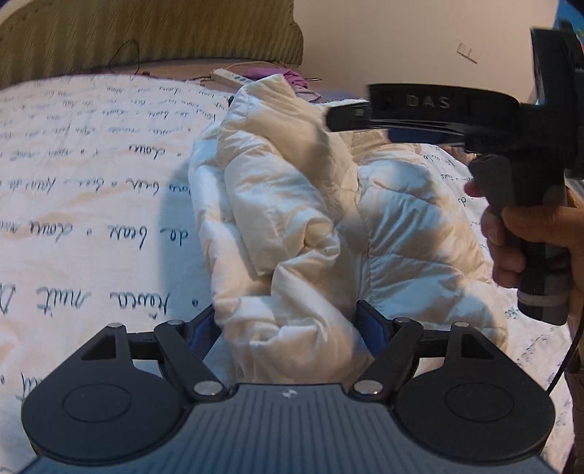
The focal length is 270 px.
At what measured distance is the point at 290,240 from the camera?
0.13 metres

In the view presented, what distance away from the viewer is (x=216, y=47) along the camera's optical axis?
3.391 feet

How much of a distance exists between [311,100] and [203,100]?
481 mm

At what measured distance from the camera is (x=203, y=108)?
410mm

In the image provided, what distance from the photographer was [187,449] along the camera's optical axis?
39 millimetres

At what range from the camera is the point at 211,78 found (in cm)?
75.7

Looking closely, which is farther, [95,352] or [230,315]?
[230,315]

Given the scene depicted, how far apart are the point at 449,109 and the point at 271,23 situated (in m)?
1.64

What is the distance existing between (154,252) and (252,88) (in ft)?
0.47

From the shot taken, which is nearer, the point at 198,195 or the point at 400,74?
the point at 198,195

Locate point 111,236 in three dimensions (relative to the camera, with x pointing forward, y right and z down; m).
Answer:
(0.185, -0.141, -0.005)

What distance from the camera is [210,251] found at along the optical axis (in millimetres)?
142

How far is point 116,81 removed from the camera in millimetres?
411

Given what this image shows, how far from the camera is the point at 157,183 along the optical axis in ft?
0.81

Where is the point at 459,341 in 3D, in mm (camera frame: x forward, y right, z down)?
(75, 58, 33)

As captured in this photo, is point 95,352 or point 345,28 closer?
point 95,352

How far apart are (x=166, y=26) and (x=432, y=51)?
1.67m
